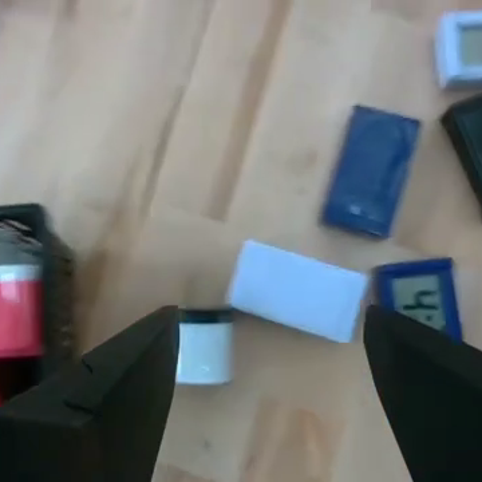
Would you need to slide right to line up with the black cap at <206, 315>? Return a boolean.
=> false
Would you need to slide right to line up with the white rectangle at <297, 291>? Return a boolean.
=> true
How far forward is the black cap at <206, 315>, measured from the fingertips along where the gripper points in millimeters?
=> Estimated 80 mm.
How far into the scene is the white rectangle at <297, 291>, counting from the camera in millimeters?
=> 209 mm, roughly.
